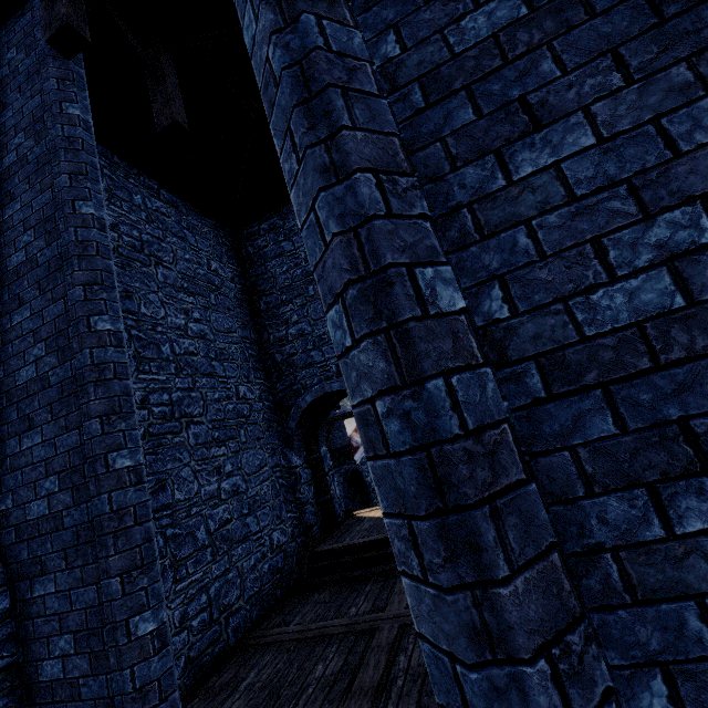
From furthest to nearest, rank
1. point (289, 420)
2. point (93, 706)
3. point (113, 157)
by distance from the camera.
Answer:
1. point (289, 420)
2. point (113, 157)
3. point (93, 706)

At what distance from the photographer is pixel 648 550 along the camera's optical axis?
1.26 metres

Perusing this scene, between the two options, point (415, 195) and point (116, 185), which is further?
point (116, 185)

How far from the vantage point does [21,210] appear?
176 inches

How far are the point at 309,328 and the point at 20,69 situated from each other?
6.87 meters

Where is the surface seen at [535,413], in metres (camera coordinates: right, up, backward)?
(0.74, -0.24, -1.43)

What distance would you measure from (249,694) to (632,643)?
5443mm

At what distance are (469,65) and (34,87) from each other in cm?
606

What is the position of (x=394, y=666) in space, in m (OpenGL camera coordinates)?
(0.50, -3.87, -4.38)

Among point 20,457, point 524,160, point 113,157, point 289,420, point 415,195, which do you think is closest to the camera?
point 415,195

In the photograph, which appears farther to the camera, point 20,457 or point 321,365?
point 321,365

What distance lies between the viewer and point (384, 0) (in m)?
1.91

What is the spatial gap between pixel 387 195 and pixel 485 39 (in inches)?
46.4

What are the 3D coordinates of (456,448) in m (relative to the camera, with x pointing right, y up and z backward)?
(0.29, -0.27, -1.00)

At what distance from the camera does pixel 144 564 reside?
3.38 metres

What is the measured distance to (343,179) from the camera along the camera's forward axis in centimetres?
124

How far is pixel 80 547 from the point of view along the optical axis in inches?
136

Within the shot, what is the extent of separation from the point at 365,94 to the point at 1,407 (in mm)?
5248

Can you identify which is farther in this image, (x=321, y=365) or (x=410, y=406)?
(x=321, y=365)

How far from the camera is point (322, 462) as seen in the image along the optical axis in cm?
1083

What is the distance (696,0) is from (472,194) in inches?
43.1

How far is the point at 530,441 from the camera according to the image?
1.43 m

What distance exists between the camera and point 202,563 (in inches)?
240
